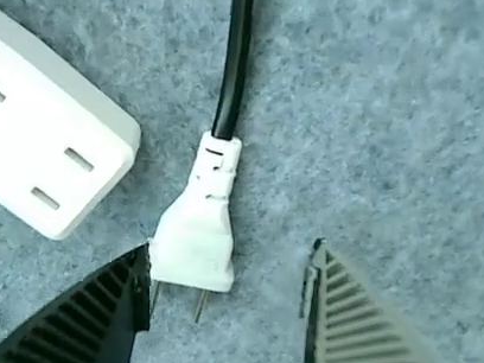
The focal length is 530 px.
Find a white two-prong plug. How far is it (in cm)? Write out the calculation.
Pixel: (192, 242)
Edges: (158, 223), (230, 228)
Size in the image = √((230 − 158)² + (228 − 223)²) = 72 px
Real size ≈ 1.8 cm
Distance from the camera = focal length × real size / size in the image = 530 × 1.8 / 72 = 13.2 cm
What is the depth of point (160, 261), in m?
0.14
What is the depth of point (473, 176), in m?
0.14
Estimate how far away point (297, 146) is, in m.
0.13
